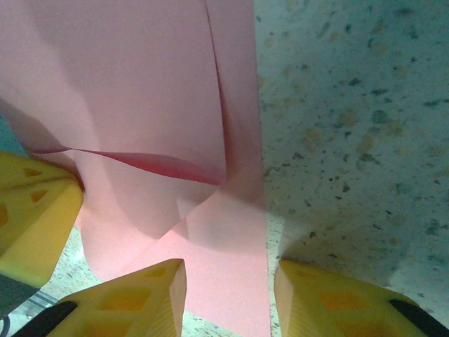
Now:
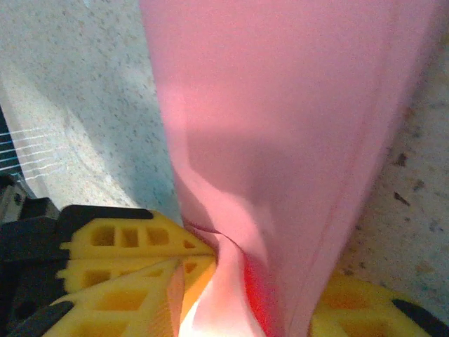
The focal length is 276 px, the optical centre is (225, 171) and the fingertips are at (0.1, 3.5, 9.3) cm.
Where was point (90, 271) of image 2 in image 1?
out of view
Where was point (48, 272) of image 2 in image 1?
out of view
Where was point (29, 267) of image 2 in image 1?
out of view
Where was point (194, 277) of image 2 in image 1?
[45, 206]
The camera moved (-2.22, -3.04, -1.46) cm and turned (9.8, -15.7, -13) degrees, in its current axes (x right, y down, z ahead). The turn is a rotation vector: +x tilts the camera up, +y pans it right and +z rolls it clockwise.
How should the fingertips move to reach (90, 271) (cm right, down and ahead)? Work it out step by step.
In image 1: out of view, so can't triangulate
Depth ≈ 10.5 cm
Right of the camera = (x − centre x) × depth ÷ focal length = (90 − 225) × 10.5 ÷ 276 = -5.1 cm
Down from the camera = (y − centre y) × depth ÷ focal length = (271 − 171) × 10.5 ÷ 276 = 3.8 cm
From the fingertips = (right, down, depth) − fingertips = (-5.1, 3.8, 10.5) − (0.1, 3.5, 9.3) = (-5.2, 0.3, 1.2) cm
Would the fingertips close on that exact spot? no
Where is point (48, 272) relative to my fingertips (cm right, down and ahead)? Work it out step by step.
In image 1: out of view, so can't triangulate
Depth ≈ 10.2 cm
Right of the camera ≈ -6.7 cm
Down from the camera ≈ 3.8 cm
From the fingertips = (right, down, depth) − fingertips = (-6.7, 3.8, 10.2) − (0.1, 3.5, 9.3) = (-6.8, 0.3, 0.9) cm
Would the fingertips close on that exact spot? no
